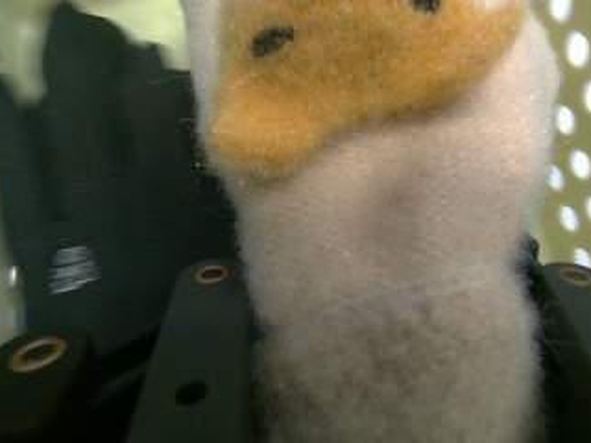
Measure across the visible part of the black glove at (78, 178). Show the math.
Real span ≈ 6.8 cm
Endpoints: (1, 197), (193, 151)
Apparent span = √((193 - 1)² + (197 - 151)²) = 197 px
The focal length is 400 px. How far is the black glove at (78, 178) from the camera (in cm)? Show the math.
Depth = focal length × real span / apparent span = 400 × 6.8 / 197 = 13.8 cm
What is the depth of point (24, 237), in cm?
13.6
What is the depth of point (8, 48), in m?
0.166
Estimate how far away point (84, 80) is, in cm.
14.6
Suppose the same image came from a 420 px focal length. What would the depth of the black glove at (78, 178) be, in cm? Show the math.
Depth = focal length × real span / apparent span = 420 × 6.8 / 197 = 14.5 cm
